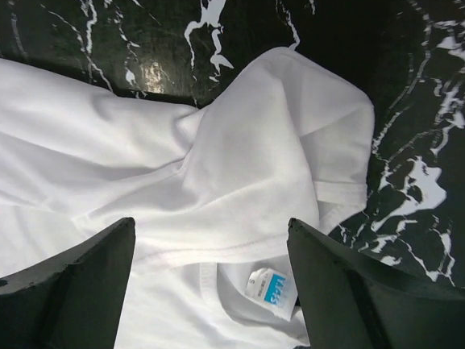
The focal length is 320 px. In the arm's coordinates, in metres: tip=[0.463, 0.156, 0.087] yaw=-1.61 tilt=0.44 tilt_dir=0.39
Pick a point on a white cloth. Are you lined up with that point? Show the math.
White cloth: at (58, 158)
Going straight down, the gripper lands at: (225, 180)
Offset right in the image ≈ -0.126 m
Offset up in the image ≈ -0.001 m
Image right, in the arm's axes = (cos(yaw), sin(yaw)) = (cos(-1.61), sin(-1.61)) = (-0.039, -0.999)
Image up, in the arm's axes = (-sin(yaw), cos(yaw)) = (0.999, -0.039)
Move = offset right × image right + offset up × image up = -0.126 × (-0.039, -0.999) + (-0.001) × (0.999, -0.039) = (0.004, 0.126) m
Goal = tip + move = (0.463, 0.156) + (0.004, 0.126) = (0.467, 0.282) m
Length of the move = √(0.004² + 0.126²) = 0.126 m
Lined up (within 0.02 m)? 0.126 ≥ 0.02, so no
